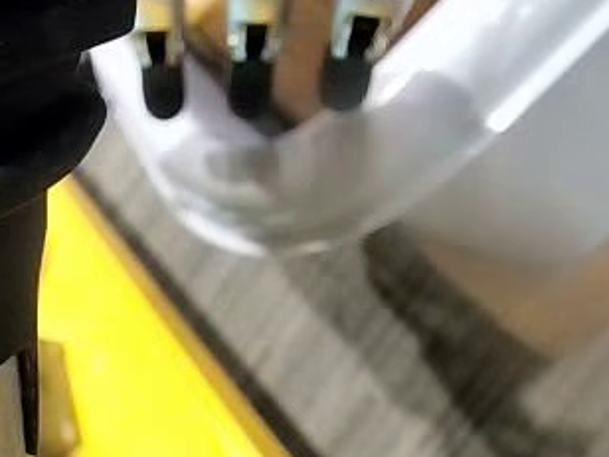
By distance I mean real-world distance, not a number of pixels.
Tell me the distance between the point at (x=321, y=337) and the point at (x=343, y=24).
22.8 inches.

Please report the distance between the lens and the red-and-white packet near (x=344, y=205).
Not found.

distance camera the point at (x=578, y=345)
22.1 inches.

